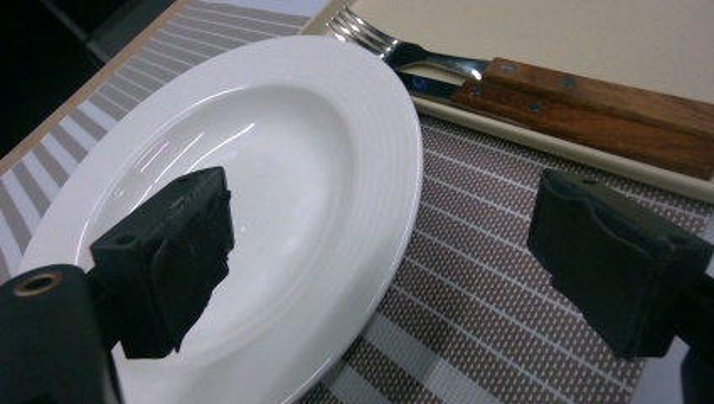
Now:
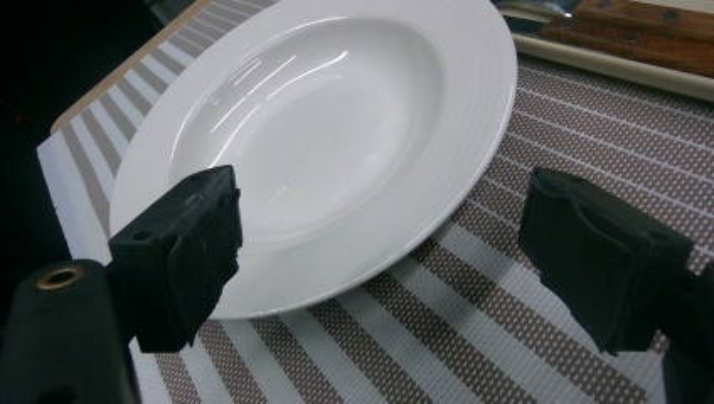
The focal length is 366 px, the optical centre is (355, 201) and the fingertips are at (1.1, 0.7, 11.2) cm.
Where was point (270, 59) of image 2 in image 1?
[178, 137]
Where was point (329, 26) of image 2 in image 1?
[235, 96]
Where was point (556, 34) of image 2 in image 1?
[466, 101]
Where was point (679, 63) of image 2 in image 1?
[579, 135]
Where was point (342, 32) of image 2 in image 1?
[248, 103]
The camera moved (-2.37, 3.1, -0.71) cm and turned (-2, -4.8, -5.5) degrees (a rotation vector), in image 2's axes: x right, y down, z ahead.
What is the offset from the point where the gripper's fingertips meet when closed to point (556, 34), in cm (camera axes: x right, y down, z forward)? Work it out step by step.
Match in image 1: (466, 101)
Lens distortion: small
With the camera's turn undone = (466, 101) rotated by (2, 4.8, 5.5) degrees = (512, 97)
Parallax in y = 97 − 34 = 63 px
Pixels from centre = 97 − 201 = -104 px
Depth = (focal length × move down − pixels from centre × move ahead) ÷ parallax = (366 × 3.1 − (-104) × (-0.71)) ÷ 63 = (1134.6 − 73.84) ÷ 63 = 1060.76 ÷ 63 = 16.8 cm
Right of the camera = (x − centre x) × depth ÷ focal length = (556 − 355) × 16.8 ÷ 366 = 9.2 cm
Down from the camera = (y − centre y) × depth ÷ focal length = (34 − 201) × 16.8 ÷ 366 = -7.7 cm
From the fingertips = (right, down, depth) − fingertips = (9.2, -7.7, 16.8) − (1.1, 0.7, 11.2) = (8.1, -8.4, 5.6) cm
Between the fingers? no
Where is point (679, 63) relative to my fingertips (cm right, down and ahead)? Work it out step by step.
Match in image 1: (579, 135)
Lens distortion: small
With the camera's turn undone = (579, 135) rotated by (2, 4.8, 5.5) degrees = (632, 142)
Parallax in y = 142 − 63 = 79 px
Pixels from centre = 142 − 201 = -59 px
Depth = (focal length × move down − pixels from centre × move ahead) ÷ parallax = (366 × 3.1 − (-59) × (-0.71)) ÷ 79 = (1134.6 − 41.89) ÷ 79 = 1092.71 ÷ 79 = 13.8 cm
Right of the camera ≈ 12.4 cm
Down from the camera ≈ -5.3 cm
From the fingertips = (right, down, depth) − fingertips = (12.4, -5.3, 13.8) − (1.1, 0.7, 11.2) = (11.3, -6.0, 2.6) cm
Between the fingers? no
